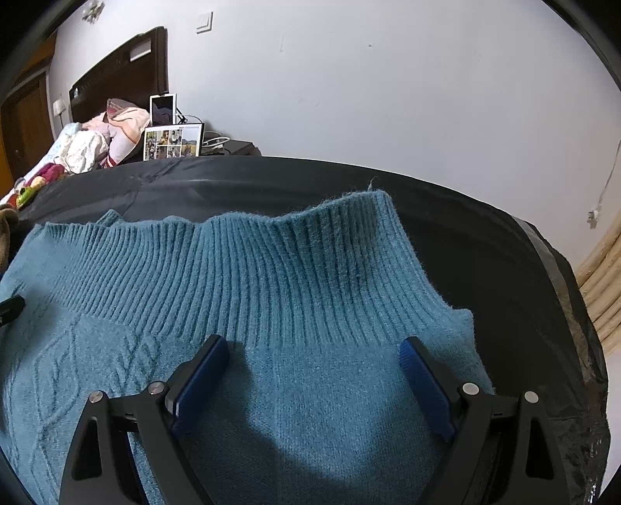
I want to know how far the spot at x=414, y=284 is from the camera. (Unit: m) Depth: 0.136 metres.
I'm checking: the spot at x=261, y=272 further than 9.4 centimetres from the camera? yep
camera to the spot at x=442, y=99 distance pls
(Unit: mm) About 543 millimetres.
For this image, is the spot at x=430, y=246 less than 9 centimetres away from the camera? nope
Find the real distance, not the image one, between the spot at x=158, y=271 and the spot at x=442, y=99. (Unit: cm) My estimate is 86.1 centimetres.
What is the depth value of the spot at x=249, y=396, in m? Roughly 0.099 metres.
